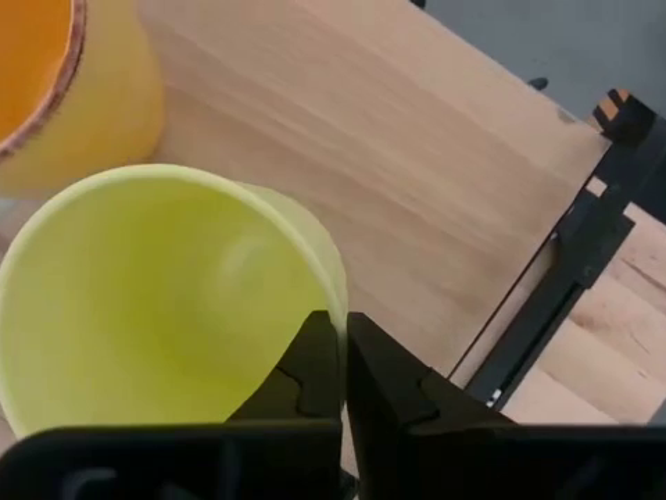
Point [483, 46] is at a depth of 118.1 centimetres.
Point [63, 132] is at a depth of 11.1 centimetres.
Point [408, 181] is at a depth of 20.9 centimetres.
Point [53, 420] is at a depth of 10.2 centimetres.
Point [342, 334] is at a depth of 9.4 centimetres.
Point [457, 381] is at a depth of 21.0 centimetres.
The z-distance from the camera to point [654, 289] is 37.0 centimetres.
